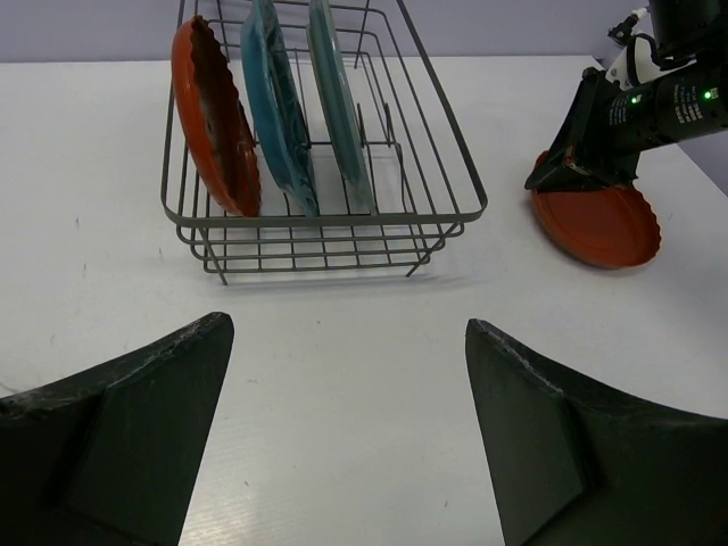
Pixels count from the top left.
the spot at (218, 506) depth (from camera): 30.6 centimetres
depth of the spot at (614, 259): 49.5 centimetres
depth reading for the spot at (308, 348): 38.3 centimetres
